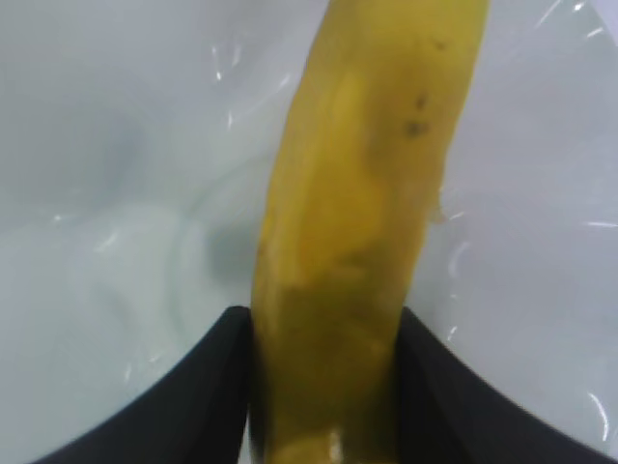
(1) How far does the camera sit from the banana near (357, 212) (cm)?
Solution: around 9 cm
(2) How far does the camera sit from point (213, 201) (cm)?
Solution: around 15 cm
(3) How far does the camera sit from point (326, 291) (cm)?
Solution: around 9 cm
(4) How far does the camera sit from point (611, 80) (cm)?
Solution: around 14 cm
(5) How far does the camera sit from point (253, 383) (cm)?
Solution: around 11 cm
(6) How far does the camera sit from point (175, 438) (cm)?
Solution: around 7 cm
(7) Estimate depth: point (255, 65). In cm, please.
Solution: around 15 cm
(8) how far away is point (338, 136) from the camera in this shot
In cm, please.
Solution: around 9 cm
